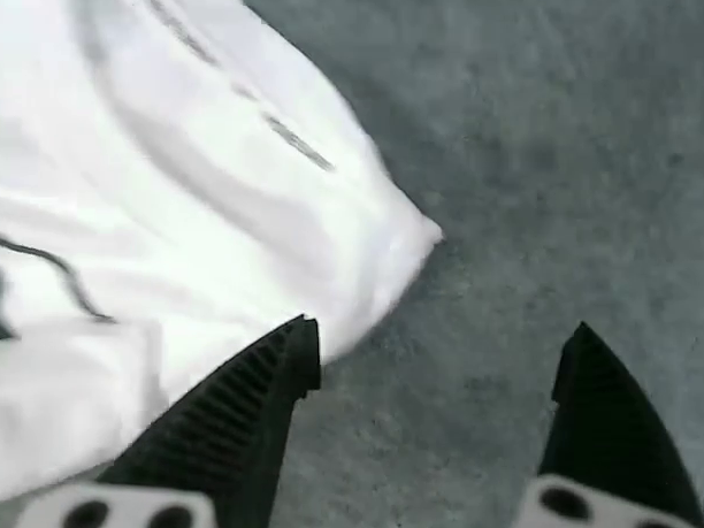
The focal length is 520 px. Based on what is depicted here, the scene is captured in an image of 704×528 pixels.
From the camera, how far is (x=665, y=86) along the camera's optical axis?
7.52 inches

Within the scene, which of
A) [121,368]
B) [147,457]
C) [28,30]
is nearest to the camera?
[147,457]

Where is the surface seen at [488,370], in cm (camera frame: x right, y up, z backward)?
(5.8, -4.5, -22.3)

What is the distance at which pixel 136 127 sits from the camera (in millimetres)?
175

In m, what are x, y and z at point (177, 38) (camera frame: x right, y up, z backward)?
(-0.056, 0.073, -0.168)

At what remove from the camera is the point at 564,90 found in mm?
188

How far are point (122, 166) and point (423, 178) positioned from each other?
106 mm

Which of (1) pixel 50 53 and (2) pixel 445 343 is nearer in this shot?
(1) pixel 50 53

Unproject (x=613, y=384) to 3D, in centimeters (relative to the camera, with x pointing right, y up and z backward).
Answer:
(5.0, -2.3, -10.1)

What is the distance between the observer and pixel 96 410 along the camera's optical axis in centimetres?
20.7

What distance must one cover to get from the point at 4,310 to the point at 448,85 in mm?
179

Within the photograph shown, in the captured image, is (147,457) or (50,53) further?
(50,53)

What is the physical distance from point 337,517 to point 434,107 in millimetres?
182

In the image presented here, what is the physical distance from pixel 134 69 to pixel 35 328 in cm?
10.1

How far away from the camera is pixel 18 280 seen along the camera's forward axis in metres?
0.187

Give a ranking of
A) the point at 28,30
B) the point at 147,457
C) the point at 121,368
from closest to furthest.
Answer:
1. the point at 147,457
2. the point at 28,30
3. the point at 121,368

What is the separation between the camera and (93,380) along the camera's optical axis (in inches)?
7.99

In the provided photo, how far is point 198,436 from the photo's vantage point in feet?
0.297

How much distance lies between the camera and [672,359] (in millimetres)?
231

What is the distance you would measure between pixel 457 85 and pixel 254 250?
0.094 metres

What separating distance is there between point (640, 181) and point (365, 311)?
117 millimetres

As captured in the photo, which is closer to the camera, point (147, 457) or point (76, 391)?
point (147, 457)

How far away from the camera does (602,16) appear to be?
0.596 ft
